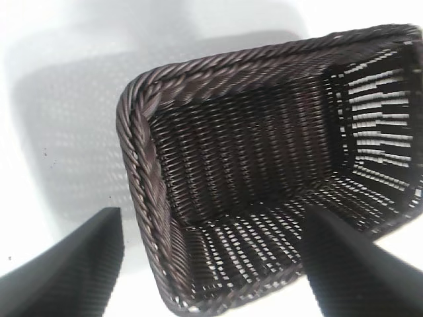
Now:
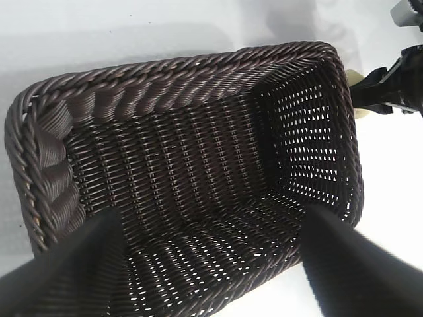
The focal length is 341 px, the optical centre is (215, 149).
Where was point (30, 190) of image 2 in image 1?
[136, 170]
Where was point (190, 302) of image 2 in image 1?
[264, 275]
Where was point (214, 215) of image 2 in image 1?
[279, 195]
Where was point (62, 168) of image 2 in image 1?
[151, 148]
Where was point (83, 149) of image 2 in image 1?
[164, 130]
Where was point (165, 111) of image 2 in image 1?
[237, 94]
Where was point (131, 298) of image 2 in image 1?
[209, 267]
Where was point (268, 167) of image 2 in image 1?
[334, 149]
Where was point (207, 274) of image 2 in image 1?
[278, 251]
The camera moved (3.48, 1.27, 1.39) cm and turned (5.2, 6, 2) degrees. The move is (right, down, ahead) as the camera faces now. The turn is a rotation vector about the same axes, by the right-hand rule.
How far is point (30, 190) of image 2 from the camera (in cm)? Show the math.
Same point in image 1: (136, 170)
Lens distortion: small
Corrected for the turn = (136, 170) rotated by (-5.2, -6, -2) degrees = (98, 206)
Disparity in x = 98 - 30 = 68 px
Pixels from centre = 98 - 215 = -117 px
Depth = (focal length · move right - pixels from centre · move ahead) / disparity = (341 · 3.48 - (-117) · 1.39) / 68 = (1186.68 - (-162.63)) / 68 = 1349.31 / 68 = 19.8 cm
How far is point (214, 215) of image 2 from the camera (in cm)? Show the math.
Same point in image 1: (279, 195)
Lens distortion: small
Corrected for the turn = (279, 195) rotated by (-5.2, -6, -2) degrees = (245, 224)
Disparity in x = 245 - 214 = 31 px
Pixels from centre = 245 - 215 = 30 px
Depth = (focal length · move right - pixels from centre · move ahead) / disparity = (341 · 3.48 - 30 · 1.39) / 31 = (1186.68 - 41.7) / 31 = 1144.98 / 31 = 36.9 cm
